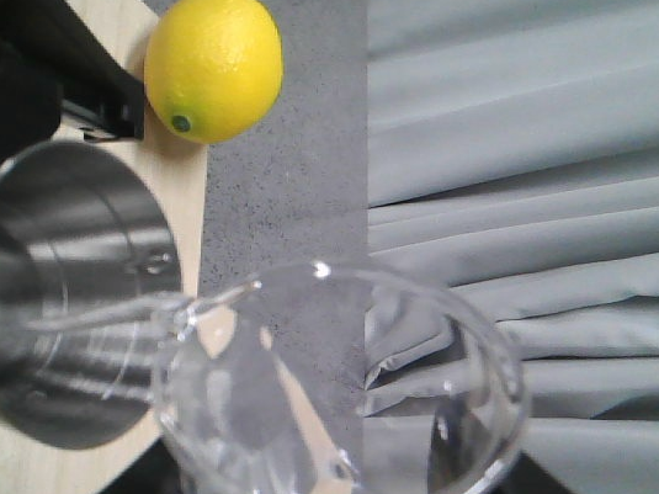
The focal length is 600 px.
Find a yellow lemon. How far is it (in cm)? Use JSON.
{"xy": [212, 64], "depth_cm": 26.6}
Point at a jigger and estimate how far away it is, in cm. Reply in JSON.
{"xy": [59, 306], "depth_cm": 11.8}
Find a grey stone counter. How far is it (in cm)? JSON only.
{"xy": [293, 181], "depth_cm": 50.1}
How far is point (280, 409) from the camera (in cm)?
10.3
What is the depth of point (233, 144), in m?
0.41
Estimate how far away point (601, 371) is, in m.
0.52
